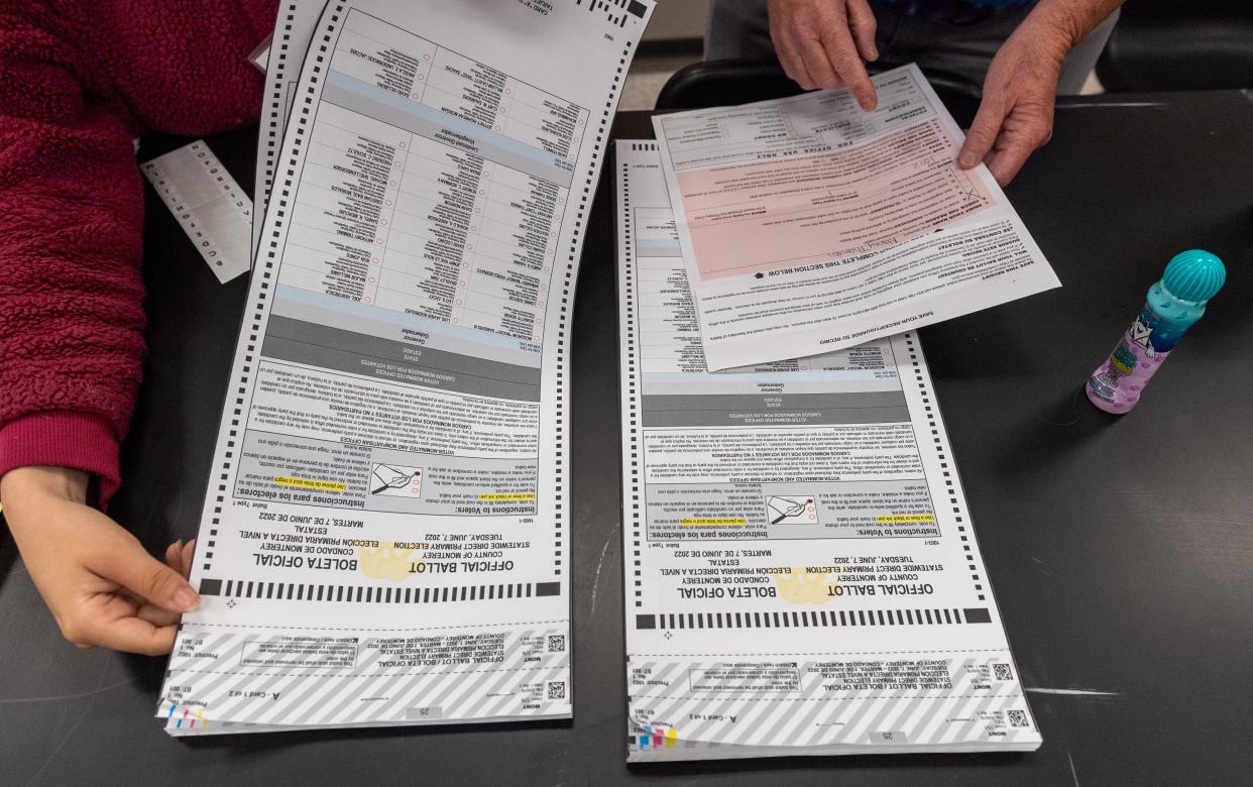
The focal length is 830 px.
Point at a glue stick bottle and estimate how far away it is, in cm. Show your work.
Pixel: (1156, 330)
Endpoints: (1101, 408), (1212, 254)
Span in pixels = sqrt((1212 - 1101)^2 + (408 - 254)^2) = 190 px
True span: about 10.5 cm
Distance = focal length * true span / span in pixels = 830 * 10.5 / 190 = 45.9 cm
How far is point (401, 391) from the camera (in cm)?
48.7
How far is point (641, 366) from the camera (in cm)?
52.4
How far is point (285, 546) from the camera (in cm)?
43.6
